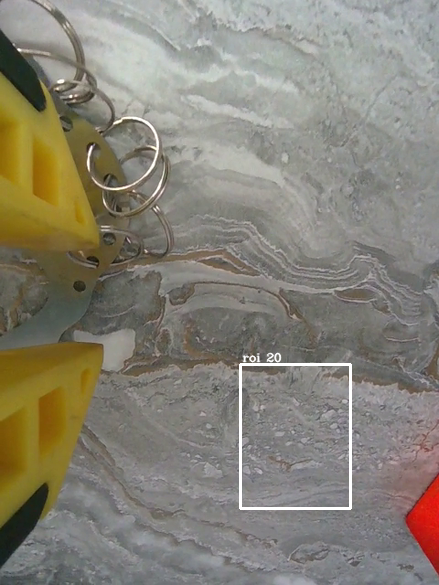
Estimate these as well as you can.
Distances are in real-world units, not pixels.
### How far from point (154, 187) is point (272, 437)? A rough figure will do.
11 cm

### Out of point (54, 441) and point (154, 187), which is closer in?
point (54, 441)

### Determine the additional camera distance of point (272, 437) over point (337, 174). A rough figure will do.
4 cm

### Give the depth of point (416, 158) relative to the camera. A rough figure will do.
12 cm

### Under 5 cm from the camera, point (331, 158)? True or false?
false

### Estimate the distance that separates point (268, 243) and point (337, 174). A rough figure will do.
3 cm

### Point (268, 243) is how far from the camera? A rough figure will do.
12 cm

